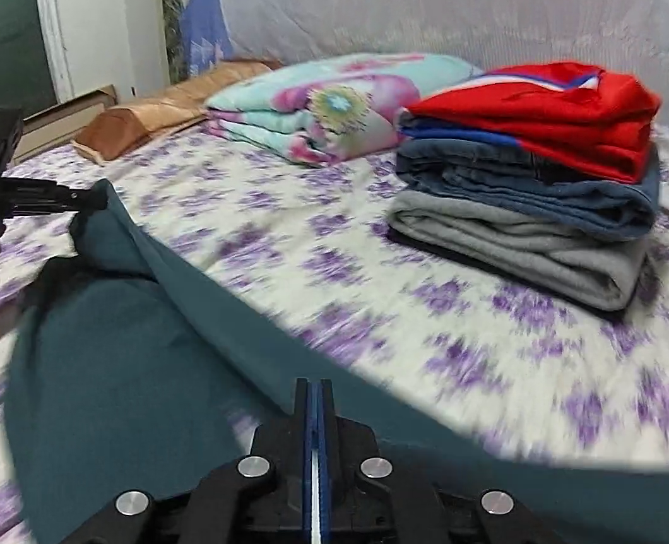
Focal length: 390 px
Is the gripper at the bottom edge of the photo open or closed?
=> The gripper looks closed, with its two jaws nearly touching.
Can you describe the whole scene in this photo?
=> A dark teal cloth is spread over a bed covered with a white sheet with purple flowers, and another gripper at the left holds up part of the cloth. A stack of folded clothes sits on the right, with a folded floral blanket and a brown bundle further back. The black jaws of a gripper show at the bottom edge.
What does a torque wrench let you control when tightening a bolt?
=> It lets you control how much turning force is applied to the bolt.
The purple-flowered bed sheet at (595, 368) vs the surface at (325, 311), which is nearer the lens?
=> The purple-flowered bed sheet at (595, 368).
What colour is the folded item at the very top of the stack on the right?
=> Mostly red
